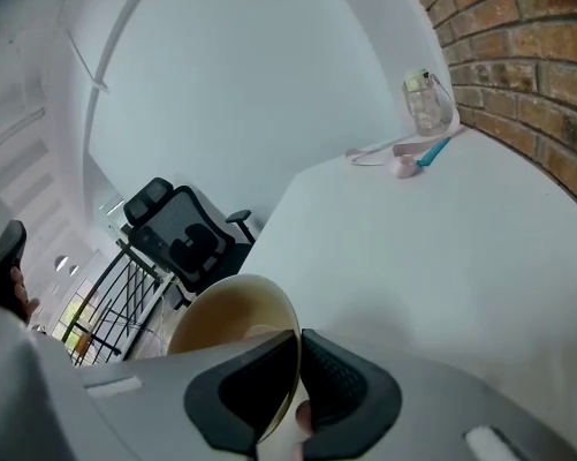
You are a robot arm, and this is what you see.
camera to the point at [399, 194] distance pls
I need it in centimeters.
About 26.9 cm from the camera.
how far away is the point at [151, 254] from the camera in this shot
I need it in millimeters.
Approximately 925 mm.
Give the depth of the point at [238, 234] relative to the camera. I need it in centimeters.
It's about 131.7 cm away.
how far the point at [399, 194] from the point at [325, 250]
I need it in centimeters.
The distance is about 16.6 cm.
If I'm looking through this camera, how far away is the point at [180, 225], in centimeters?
Its depth is about 106.1 cm.
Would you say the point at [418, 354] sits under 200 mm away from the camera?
Yes.
